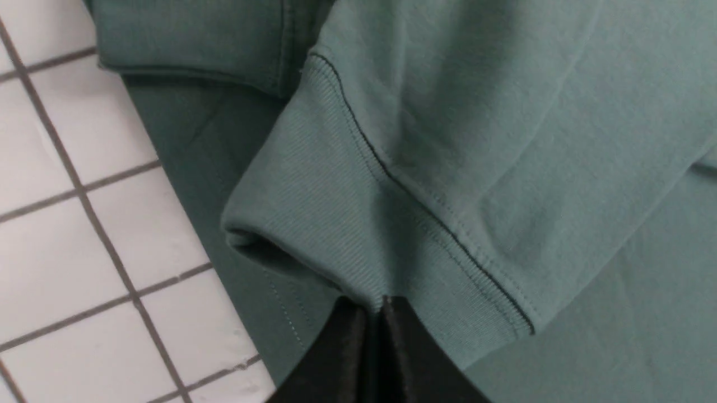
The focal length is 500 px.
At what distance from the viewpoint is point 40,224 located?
152 millimetres

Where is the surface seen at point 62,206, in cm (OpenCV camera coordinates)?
(-9.0, 0.0, 15.2)

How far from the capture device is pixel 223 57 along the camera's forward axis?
157 millimetres

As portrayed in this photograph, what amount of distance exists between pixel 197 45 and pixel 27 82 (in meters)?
0.049

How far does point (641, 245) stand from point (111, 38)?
0.696 ft

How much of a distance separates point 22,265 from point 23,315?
16mm

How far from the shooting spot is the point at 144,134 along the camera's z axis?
0.158 meters

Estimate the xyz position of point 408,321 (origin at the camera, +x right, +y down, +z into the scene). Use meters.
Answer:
(0.009, 0.023, 0.101)

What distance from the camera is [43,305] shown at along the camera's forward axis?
6.16 inches

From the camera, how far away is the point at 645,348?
0.732 ft

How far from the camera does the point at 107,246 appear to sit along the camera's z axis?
15.8 cm

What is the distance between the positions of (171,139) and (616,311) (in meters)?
0.189

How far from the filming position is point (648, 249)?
0.707 feet

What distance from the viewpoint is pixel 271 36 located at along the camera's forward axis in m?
0.159

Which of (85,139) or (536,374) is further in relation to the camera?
(536,374)

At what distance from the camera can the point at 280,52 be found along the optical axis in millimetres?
160

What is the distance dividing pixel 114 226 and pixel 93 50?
53mm

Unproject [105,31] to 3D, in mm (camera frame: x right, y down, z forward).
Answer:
(-74, -51, 148)

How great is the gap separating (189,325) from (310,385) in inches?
4.14
